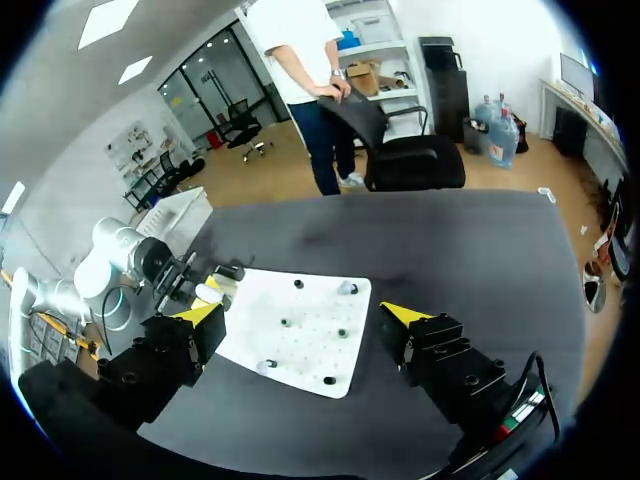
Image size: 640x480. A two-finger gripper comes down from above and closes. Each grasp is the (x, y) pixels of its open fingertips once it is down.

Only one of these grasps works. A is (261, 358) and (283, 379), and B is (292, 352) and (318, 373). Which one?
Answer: A

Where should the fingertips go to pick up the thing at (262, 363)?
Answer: [[260, 352], [283, 386]]

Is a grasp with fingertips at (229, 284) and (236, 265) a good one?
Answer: Yes

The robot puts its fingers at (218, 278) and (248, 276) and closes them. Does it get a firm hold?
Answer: No

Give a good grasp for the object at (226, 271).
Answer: [[228, 285], [236, 265]]

